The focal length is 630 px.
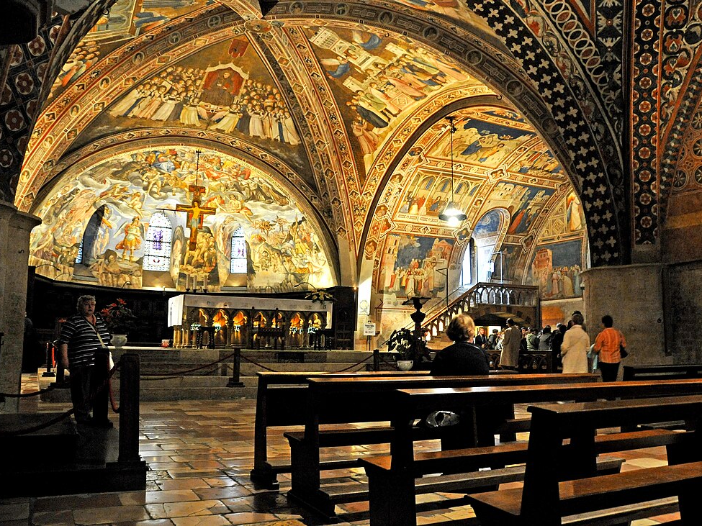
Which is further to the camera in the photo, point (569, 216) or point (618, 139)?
point (569, 216)

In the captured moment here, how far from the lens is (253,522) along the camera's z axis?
366cm

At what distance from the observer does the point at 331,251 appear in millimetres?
20426

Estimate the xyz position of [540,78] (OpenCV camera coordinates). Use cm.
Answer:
(343, -334, 1124)

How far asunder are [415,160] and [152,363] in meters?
9.82

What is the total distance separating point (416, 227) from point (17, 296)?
1490cm

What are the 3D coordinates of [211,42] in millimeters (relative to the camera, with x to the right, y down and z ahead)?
(-3220, -5101, 14498)

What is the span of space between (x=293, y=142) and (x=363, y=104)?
2.96m

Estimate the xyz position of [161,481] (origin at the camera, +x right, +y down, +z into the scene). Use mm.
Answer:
(-1412, 1628, 4697)

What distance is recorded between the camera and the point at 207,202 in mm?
22716

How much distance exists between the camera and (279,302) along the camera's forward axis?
19.7m

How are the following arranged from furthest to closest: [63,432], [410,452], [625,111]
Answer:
[625,111] → [63,432] → [410,452]

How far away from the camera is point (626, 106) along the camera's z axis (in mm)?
10708

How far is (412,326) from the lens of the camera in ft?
72.4

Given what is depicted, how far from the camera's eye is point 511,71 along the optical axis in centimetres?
1203

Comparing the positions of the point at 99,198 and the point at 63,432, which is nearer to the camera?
the point at 63,432

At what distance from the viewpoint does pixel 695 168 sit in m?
10.6

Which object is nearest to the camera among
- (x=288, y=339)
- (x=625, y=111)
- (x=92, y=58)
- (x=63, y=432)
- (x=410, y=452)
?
(x=410, y=452)

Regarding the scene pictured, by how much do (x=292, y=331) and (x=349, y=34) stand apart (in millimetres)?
10086

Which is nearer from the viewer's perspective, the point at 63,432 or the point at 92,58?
the point at 63,432

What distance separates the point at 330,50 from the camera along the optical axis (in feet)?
49.4

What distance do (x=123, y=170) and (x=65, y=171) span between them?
12.5ft

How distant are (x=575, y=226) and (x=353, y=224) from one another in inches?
329
